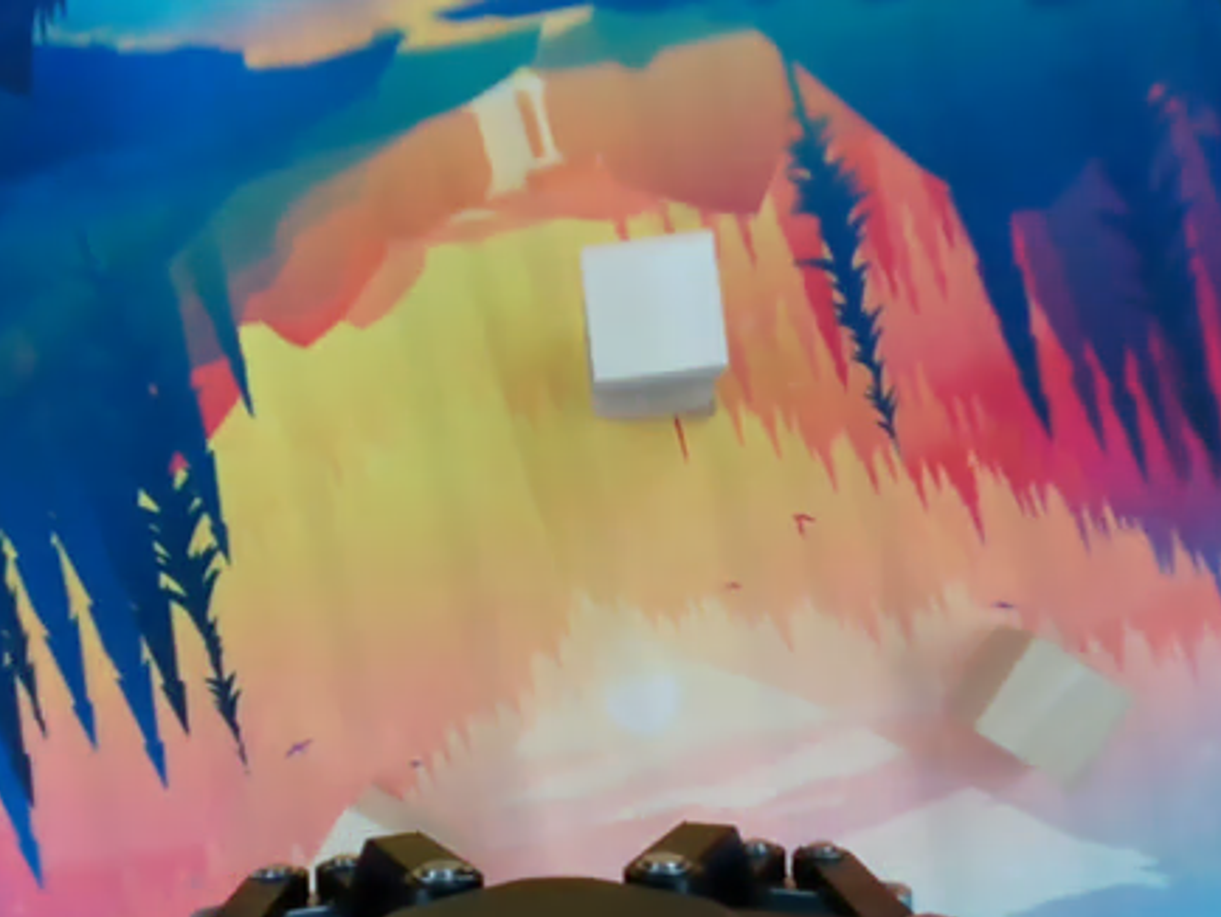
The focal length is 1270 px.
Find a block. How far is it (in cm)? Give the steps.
Location: (654, 310)
Edge pixels: (589, 333), (723, 319)
Apparent size = sqrt((723 - 589)^2 + (333 - 319)^2) = 135 px
Physical size ≈ 2.8 cm
Distance from the camera = focal length * physical size / apparent size = 1270 * 2.8 / 135 = 26.3 cm
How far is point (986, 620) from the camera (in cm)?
34.8
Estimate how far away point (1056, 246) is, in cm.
34.7
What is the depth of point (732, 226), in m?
0.352
